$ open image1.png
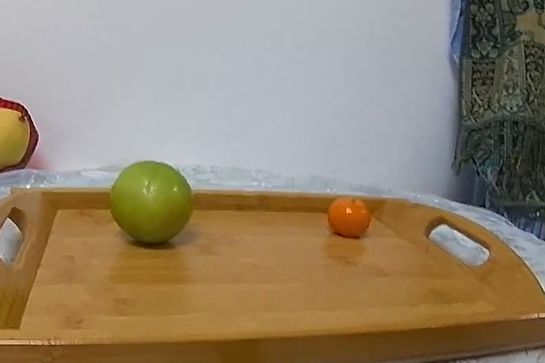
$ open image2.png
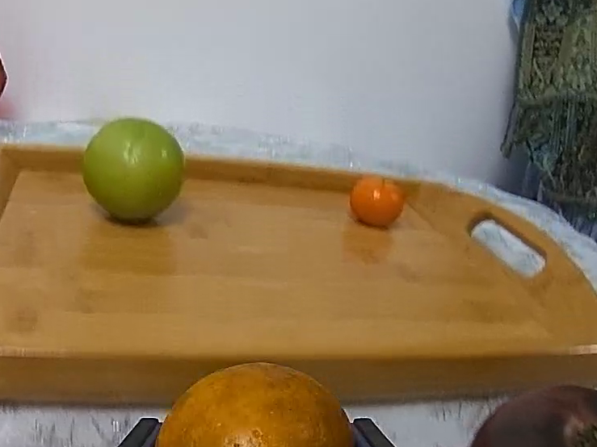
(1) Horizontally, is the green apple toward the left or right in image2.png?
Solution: Left
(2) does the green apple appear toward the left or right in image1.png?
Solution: Left
